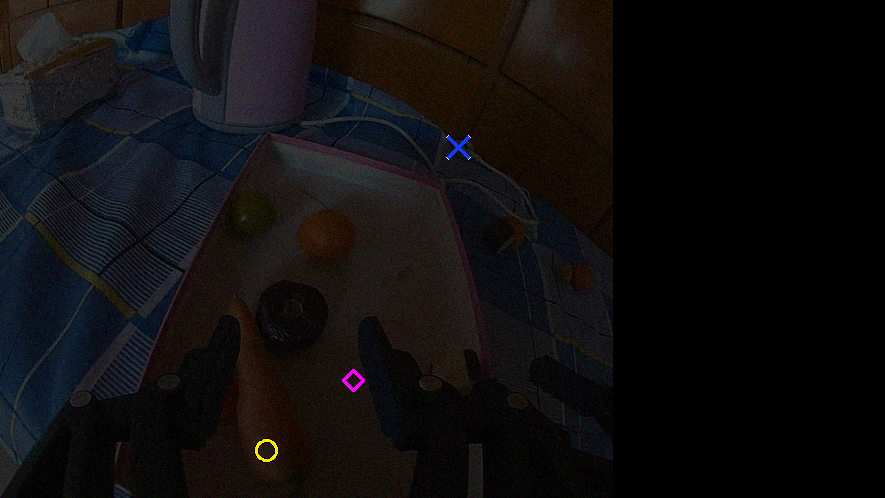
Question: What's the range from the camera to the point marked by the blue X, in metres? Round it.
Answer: 0.46

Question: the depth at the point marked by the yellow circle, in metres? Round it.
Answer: 0.11

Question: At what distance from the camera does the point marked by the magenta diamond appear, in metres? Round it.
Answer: 0.17

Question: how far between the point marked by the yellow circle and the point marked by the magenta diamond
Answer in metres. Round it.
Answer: 0.07

